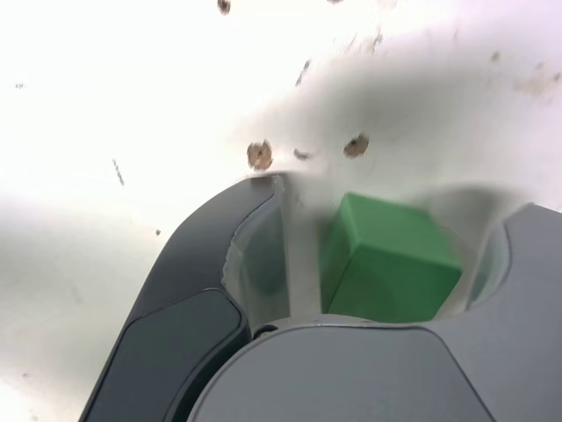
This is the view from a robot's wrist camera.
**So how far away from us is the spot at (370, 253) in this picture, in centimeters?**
11.4 centimeters

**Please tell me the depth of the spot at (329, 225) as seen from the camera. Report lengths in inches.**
6.1 inches

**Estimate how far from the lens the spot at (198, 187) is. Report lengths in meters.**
0.151 meters

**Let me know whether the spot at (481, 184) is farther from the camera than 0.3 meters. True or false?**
False

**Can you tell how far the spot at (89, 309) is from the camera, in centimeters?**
19.5 centimeters

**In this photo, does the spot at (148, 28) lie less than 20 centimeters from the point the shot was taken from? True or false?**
True

